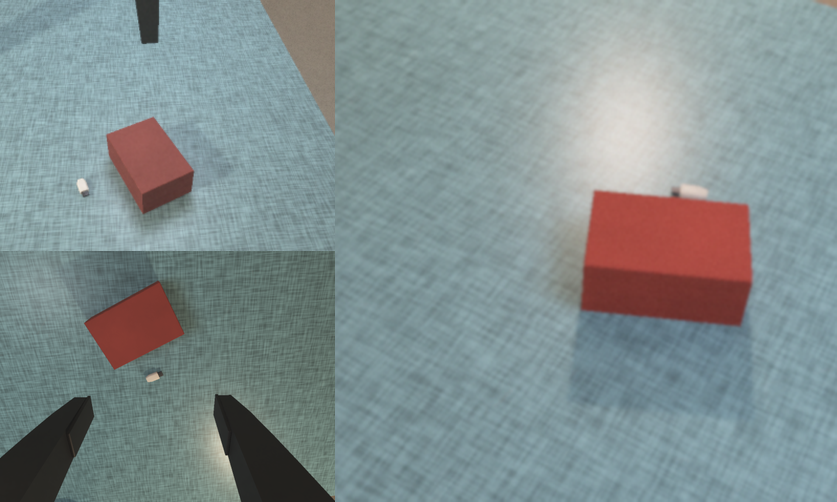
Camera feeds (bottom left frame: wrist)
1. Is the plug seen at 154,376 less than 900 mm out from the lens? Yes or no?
yes
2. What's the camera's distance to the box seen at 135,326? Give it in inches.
11.9 in
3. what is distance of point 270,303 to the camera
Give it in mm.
350 mm
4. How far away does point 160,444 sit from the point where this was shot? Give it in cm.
43.5 cm
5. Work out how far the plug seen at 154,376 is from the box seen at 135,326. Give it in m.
0.098 m
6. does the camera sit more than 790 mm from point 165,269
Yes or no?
no
